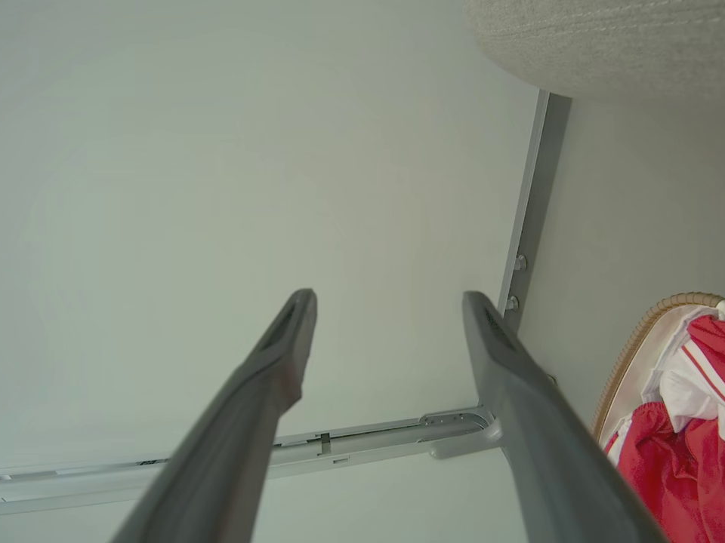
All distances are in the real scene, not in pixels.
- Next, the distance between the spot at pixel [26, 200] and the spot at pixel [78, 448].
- Best guess: 56.5 centimetres.
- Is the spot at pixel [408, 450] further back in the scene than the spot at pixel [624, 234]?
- yes
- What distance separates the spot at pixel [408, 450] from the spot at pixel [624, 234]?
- Just about 60.7 centimetres.
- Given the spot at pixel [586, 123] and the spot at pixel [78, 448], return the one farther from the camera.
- Looks like the spot at pixel [78, 448].
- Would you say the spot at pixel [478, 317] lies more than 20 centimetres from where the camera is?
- no
